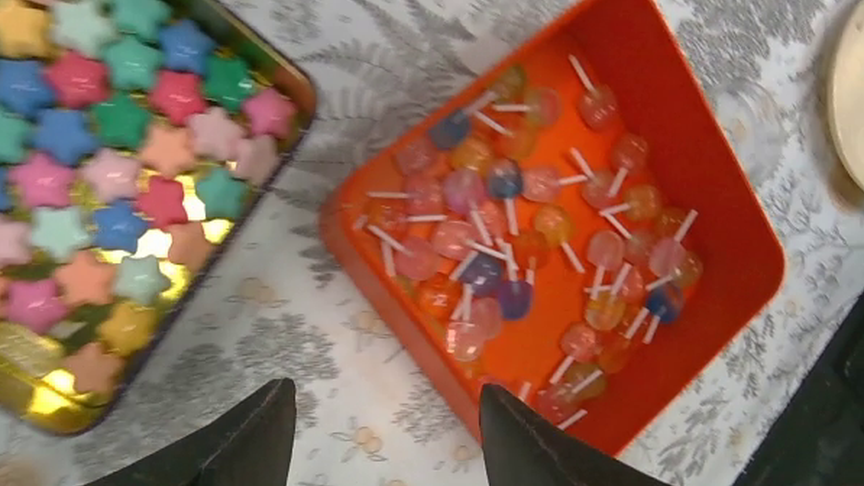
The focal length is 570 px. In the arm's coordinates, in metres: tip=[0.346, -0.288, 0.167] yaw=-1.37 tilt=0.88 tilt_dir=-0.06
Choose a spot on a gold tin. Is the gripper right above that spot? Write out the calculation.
Gold tin: at (7, 363)
Where the gripper would land: (301, 351)
Offset right in the picture ≈ -0.126 m
Offset up in the picture ≈ -0.002 m
Picture right, in the arm's axes = (cos(yaw), sin(yaw)) = (cos(-1.37), sin(-1.37)) = (0.199, -0.980)
Picture up, in the arm's axes = (-sin(yaw), cos(yaw)) = (0.980, 0.199)
Move = offset right × picture right + offset up × picture up = -0.126 × (0.199, -0.980) + (-0.002) × (0.980, 0.199) = (-0.027, 0.123) m
Target = tip + move = (0.346, -0.288) + (-0.027, 0.123) = (0.319, -0.165) m
Distance to move = √((-0.027)² + 0.123²) = 0.126 m
Lined up (within 0.02 m)? 0.126 ≥ 0.02, so no
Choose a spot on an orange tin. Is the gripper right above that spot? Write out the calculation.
Orange tin: at (612, 31)
Where the gripper would land: (301, 351)
Offset right in the picture ≈ 0.151 m
Offset up in the picture ≈ 0.164 m
Picture right, in the arm's axes = (cos(yaw), sin(yaw)) = (cos(-1.37), sin(-1.37)) = (0.199, -0.980)
Picture up, in the arm's axes = (-sin(yaw), cos(yaw)) = (0.980, 0.199)
Move = offset right × picture right + offset up × picture up = 0.151 × (0.199, -0.980) + 0.164 × (0.980, 0.199) = (0.191, -0.115) m
Target = tip + move = (0.346, -0.288) + (0.191, -0.115) = (0.537, -0.403) m
Distance to move = √(0.191² + (-0.115)²) = 0.223 m
Lined up (within 0.02 m)? 0.223 ≥ 0.02, so no
